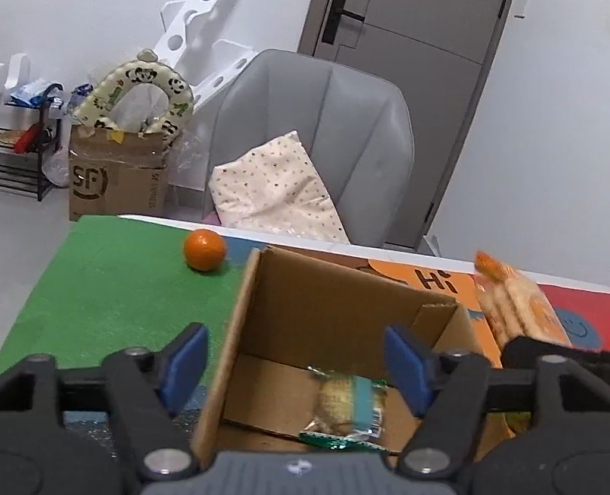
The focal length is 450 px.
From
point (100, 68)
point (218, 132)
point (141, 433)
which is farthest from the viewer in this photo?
point (100, 68)

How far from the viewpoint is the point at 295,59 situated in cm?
102.6

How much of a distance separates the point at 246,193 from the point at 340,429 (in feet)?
2.46

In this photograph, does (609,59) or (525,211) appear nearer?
(609,59)

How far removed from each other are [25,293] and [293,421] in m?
1.36

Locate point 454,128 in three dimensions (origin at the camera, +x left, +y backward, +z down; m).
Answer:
(-0.721, -1.994, -0.565)

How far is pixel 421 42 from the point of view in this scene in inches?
69.64

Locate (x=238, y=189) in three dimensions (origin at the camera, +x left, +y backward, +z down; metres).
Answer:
(0.145, -0.966, -0.128)

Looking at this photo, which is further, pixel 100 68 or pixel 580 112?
pixel 100 68

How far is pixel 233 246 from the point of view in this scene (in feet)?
1.62

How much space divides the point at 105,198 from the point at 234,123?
929mm

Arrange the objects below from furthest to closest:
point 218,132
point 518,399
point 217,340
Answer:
point 218,132
point 217,340
point 518,399

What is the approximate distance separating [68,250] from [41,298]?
81 millimetres

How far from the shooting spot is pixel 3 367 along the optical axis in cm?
26.0

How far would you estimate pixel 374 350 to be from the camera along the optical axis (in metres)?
0.34

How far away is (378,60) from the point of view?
1.80 meters

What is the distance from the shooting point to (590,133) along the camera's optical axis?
1.20 metres

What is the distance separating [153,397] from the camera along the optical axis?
0.08m

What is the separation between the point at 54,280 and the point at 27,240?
143.6 cm

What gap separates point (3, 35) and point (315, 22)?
142.5 cm

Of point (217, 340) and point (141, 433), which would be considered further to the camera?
point (217, 340)

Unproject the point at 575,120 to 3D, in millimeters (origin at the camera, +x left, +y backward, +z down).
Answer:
(-930, -1271, -424)

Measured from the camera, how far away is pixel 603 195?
3.701ft
